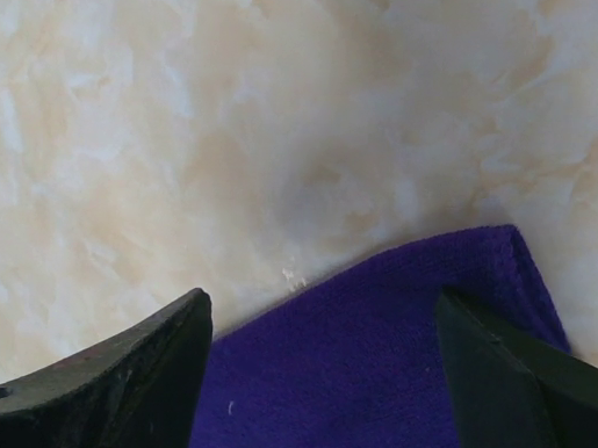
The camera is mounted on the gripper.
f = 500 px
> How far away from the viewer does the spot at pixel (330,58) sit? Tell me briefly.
Close to 142 millimeters.
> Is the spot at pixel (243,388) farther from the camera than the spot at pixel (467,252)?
yes
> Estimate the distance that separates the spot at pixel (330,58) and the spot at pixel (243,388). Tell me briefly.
Around 125 millimeters, point to point.
